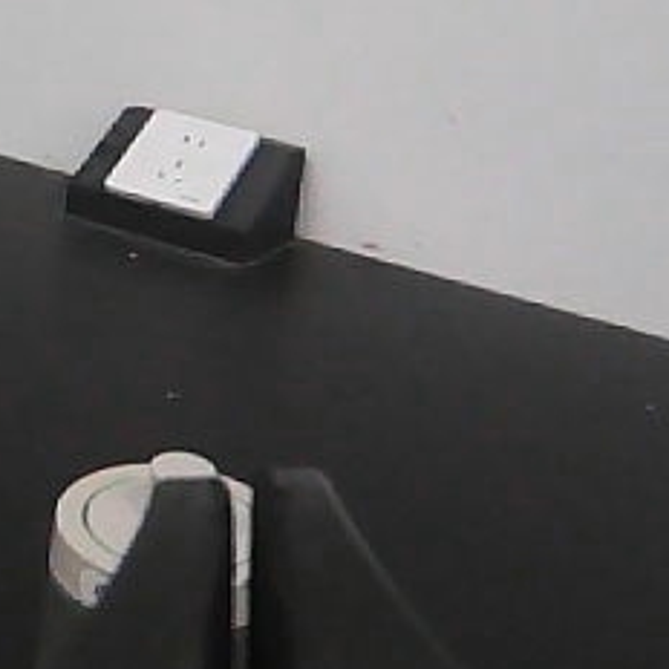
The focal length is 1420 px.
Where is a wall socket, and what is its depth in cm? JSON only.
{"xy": [183, 165], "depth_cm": 101.9}
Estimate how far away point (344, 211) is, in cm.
103.6
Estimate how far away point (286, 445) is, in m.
0.727
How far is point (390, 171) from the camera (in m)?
1.013
